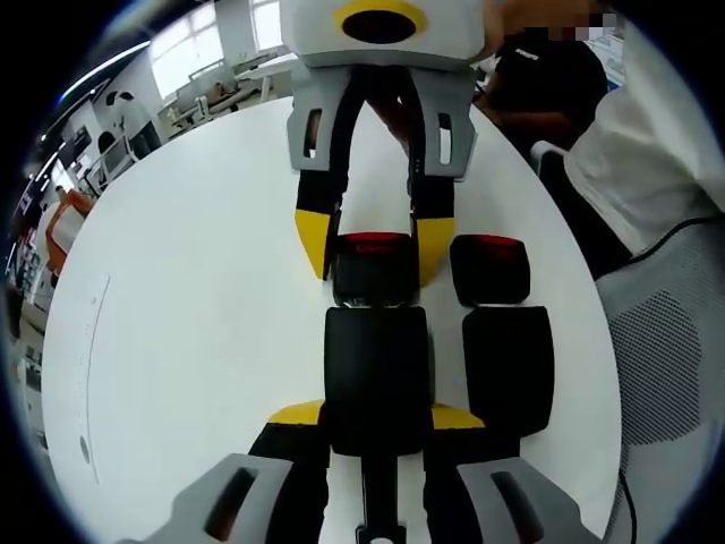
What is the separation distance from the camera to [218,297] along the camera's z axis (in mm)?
157

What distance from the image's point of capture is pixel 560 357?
0.131 metres

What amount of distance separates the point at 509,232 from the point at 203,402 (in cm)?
27.5

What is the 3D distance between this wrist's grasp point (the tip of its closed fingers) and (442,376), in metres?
0.041

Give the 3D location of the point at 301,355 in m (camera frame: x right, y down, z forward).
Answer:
(-0.043, 0.041, 0.139)

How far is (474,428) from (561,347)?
12.0 centimetres

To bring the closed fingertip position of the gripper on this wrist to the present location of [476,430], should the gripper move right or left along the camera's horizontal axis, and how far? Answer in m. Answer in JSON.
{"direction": "right", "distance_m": 0.035}

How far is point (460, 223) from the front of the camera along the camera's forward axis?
0.186 metres

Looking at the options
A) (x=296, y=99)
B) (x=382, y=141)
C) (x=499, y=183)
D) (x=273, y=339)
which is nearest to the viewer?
(x=296, y=99)

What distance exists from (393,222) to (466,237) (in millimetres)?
63

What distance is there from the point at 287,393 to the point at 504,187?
0.888ft

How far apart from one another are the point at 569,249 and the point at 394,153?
210mm

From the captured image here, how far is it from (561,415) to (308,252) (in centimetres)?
20.6

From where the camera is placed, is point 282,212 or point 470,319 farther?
point 282,212

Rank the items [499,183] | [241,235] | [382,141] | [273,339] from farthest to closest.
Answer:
[382,141]
[499,183]
[241,235]
[273,339]

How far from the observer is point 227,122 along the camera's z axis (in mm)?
351

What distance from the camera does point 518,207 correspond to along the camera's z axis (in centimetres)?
19.8

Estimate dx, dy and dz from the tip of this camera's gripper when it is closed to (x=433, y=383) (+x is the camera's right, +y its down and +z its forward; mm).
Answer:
(32, -3, 14)

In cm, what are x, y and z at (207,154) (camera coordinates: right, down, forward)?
(-26.7, -21.7, 27.6)

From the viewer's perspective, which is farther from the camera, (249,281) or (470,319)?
(249,281)

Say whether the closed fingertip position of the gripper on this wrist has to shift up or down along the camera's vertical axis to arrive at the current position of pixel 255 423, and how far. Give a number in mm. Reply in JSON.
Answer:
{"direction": "down", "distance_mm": 24}

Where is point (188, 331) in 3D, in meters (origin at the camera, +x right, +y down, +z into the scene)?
(-0.143, 0.033, 0.145)

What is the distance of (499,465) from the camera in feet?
0.165

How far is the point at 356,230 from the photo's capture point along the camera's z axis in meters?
0.182

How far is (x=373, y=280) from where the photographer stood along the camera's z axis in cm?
13.5

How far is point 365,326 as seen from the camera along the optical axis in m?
0.108
